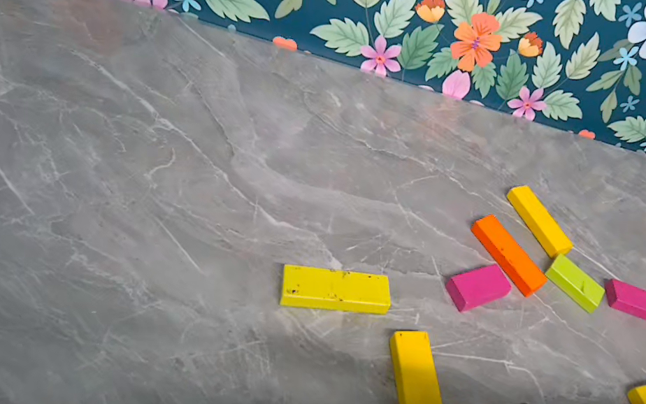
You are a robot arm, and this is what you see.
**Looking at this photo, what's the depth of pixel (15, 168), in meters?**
I'd estimate 0.423 meters.

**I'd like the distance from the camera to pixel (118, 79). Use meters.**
0.517 meters, roughly.

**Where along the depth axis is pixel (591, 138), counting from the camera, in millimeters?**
Estimated at 700 millimeters.

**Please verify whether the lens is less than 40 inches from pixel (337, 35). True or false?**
true

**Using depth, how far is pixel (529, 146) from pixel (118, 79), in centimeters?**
I'd say 49.7 centimeters.

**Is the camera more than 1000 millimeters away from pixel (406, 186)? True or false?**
false

